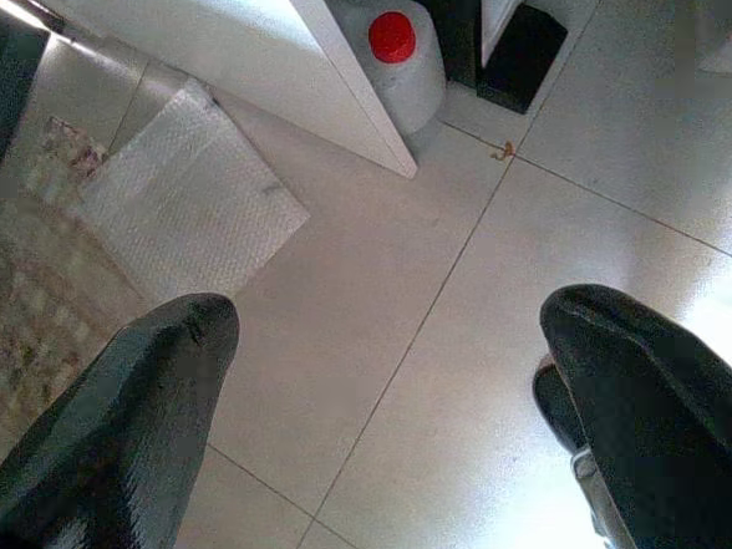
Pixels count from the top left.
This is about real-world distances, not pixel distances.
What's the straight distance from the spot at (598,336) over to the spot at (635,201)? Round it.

60 centimetres

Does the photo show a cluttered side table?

No

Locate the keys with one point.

No keys visible

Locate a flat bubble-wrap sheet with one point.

(188,191)

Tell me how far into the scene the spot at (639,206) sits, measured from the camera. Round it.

60 centimetres

